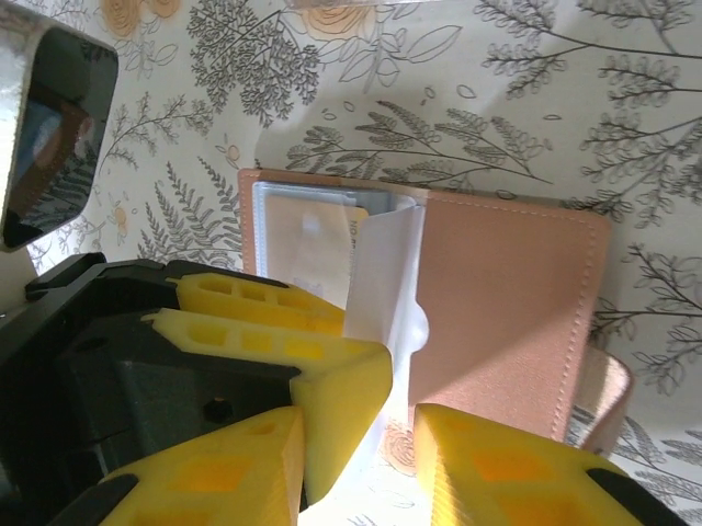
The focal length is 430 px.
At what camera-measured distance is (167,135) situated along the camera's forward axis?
239 millimetres

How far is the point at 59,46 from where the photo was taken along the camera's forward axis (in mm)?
83

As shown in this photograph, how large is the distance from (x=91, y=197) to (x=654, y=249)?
1.091 feet

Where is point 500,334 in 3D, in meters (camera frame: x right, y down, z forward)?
(0.048, 0.024, 0.140)

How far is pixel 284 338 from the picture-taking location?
0.362 feet

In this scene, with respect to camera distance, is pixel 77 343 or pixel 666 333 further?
pixel 666 333

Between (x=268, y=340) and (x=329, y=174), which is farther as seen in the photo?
(x=329, y=174)

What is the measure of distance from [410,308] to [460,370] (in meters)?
0.028

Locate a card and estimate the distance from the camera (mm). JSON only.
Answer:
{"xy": [313, 235], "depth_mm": 177}

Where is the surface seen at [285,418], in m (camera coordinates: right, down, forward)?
(-0.013, 0.030, 0.083)

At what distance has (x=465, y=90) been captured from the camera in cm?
14.3

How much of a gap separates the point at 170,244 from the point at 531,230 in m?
0.214

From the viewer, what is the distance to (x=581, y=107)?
12.6cm

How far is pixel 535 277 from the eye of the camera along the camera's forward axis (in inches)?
5.08

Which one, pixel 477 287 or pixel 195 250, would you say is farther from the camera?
pixel 195 250

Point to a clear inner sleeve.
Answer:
(384, 275)

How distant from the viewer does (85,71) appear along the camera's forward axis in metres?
0.096

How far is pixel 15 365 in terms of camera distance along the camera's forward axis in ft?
0.261

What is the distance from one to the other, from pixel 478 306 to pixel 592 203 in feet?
0.155
